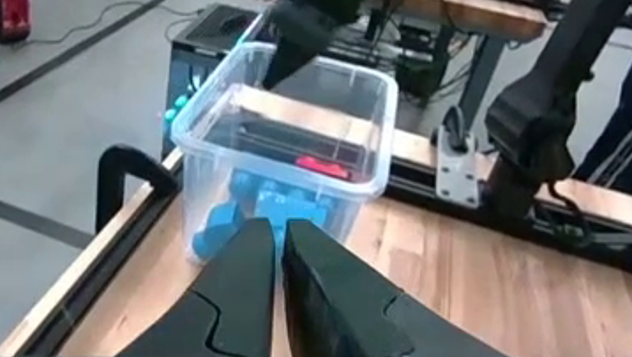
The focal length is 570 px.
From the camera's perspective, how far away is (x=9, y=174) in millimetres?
1886

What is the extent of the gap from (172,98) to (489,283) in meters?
1.57

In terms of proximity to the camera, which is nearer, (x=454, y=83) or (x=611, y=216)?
(x=611, y=216)

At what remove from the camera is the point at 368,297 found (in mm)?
75

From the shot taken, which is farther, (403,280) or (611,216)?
(611,216)

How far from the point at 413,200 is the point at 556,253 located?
16.9 cm

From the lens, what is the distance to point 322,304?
0.08 metres

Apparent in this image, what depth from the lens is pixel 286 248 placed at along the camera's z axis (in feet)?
0.32

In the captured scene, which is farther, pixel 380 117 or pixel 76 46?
pixel 76 46

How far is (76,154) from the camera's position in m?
2.06

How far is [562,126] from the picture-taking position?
0.66m

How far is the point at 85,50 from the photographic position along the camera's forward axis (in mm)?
2773

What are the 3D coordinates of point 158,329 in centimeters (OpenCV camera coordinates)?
(-1.8, 1.7, 6.4)

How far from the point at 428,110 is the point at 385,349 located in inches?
113.21

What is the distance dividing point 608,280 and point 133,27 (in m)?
2.95

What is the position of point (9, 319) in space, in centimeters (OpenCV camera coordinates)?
(-80.2, 37.2, 141.7)

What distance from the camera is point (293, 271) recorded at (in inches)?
3.60
